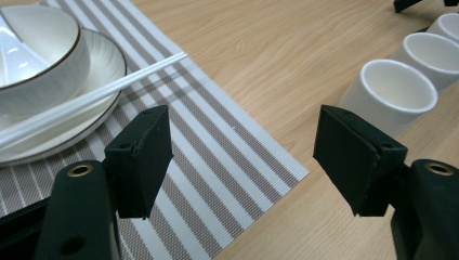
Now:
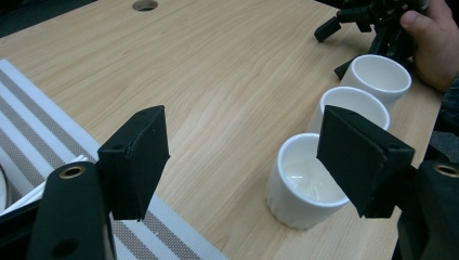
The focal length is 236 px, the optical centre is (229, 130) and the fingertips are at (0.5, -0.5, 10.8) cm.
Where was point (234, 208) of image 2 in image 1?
[301, 124]
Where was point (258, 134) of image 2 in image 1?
[328, 75]
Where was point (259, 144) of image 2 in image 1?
[328, 82]
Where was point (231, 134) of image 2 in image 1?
[302, 70]
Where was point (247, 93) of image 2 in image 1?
[320, 42]
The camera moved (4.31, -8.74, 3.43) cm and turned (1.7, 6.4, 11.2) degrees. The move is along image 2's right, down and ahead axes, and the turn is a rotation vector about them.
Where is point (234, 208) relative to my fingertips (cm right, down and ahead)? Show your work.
In image 1: (301, 124)
Lens distortion: small
With the camera's turn undone = (301, 124) rotated by (-1.7, -6.4, -11.2) degrees = (271, 120)
Shift in y = 120 − 208 = -88 px
Pixels from centre = 120 − 130 = -10 px
Depth = (focal length × move down − pixels from centre × move ahead) ÷ shift = (236 × (-8.74) − (-10) × 3.43) ÷ (-88) = (-2062.64 − (-34.3)) ÷ (-88) = -2028.34 ÷ (-88) = 23.0 cm
Right of the camera = (x − centre x) × depth ÷ focal length = (234 − 229) × 23.0 ÷ 236 = 0.5 cm
Down from the camera = (y − centre y) × depth ÷ focal length = (208 − 130) × 23.0 ÷ 236 = 7.6 cm
From the fingertips = (right, down, depth) − fingertips = (0.5, 7.6, 23.0) − (0.5, -0.5, 10.8) = (0.0, 8.1, 12.2) cm
Between the fingers? no
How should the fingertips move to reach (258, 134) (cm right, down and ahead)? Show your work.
In image 1: (328, 75)
Lens distortion: small
With the camera's turn undone = (328, 75) rotated by (-1.7, -6.4, -11.2) degrees = (287, 69)
Shift in y = 69 − 134 = -65 px
Pixels from centre = 69 − 130 = -61 px
Depth = (focal length × move down − pixels from centre × move ahead) ÷ shift = (236 × (-8.74) − (-61) × 3.43) ÷ (-65) = (-2062.64 − (-209.23)) ÷ (-65) = -1853.41 ÷ (-65) = 28.5 cm
Right of the camera ≈ 3.4 cm
Down from the camera ≈ 0.6 cm
From the fingertips = (right, down, depth) − fingertips = (3.4, 0.6, 28.5) − (0.5, -0.5, 10.8) = (2.9, 1.1, 17.7) cm
Between the fingers? no
